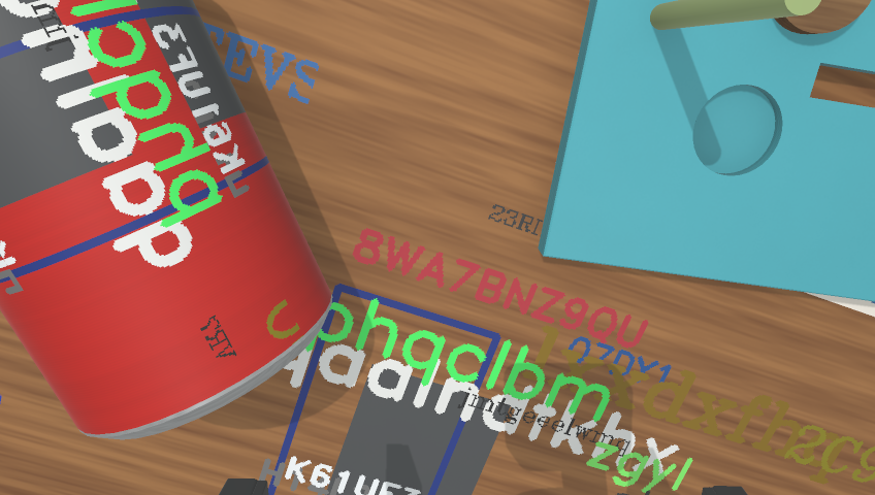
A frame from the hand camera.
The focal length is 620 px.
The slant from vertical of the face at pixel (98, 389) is 75°.
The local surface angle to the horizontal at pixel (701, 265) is 0°.
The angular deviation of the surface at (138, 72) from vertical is 43°.
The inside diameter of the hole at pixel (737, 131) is 2.8 cm.
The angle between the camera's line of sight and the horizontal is 73°.
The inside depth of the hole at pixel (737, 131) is 0.4 cm.
